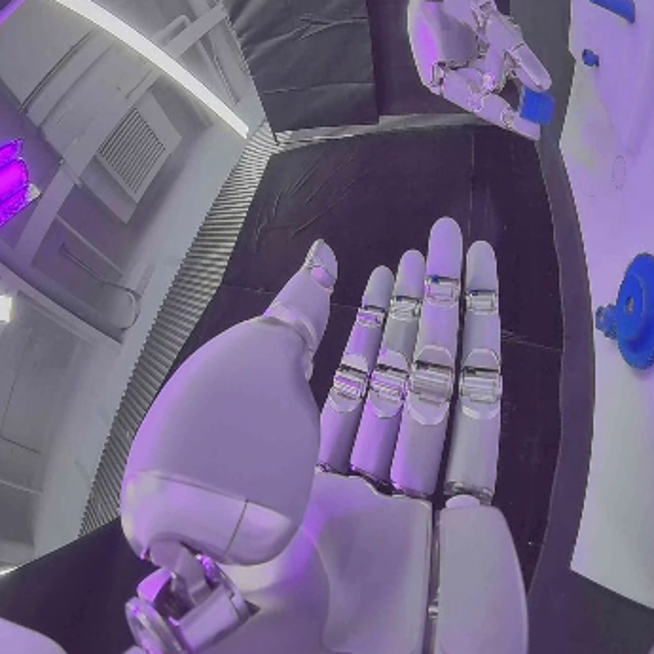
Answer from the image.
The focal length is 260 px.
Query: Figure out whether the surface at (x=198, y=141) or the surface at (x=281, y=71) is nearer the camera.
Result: surface at (x=281, y=71)
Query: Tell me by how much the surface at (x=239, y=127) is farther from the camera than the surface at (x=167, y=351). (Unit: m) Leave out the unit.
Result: 0.49
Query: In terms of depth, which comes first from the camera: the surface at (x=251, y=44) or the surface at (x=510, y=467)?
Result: surface at (x=510, y=467)
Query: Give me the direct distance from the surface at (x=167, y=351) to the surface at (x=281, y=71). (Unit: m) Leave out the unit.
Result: 1.34
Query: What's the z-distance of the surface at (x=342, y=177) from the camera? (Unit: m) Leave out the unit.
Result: 1.10
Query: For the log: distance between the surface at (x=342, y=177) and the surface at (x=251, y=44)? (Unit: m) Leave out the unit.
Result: 0.77
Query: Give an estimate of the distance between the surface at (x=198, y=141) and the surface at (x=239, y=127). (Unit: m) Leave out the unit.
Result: 0.55
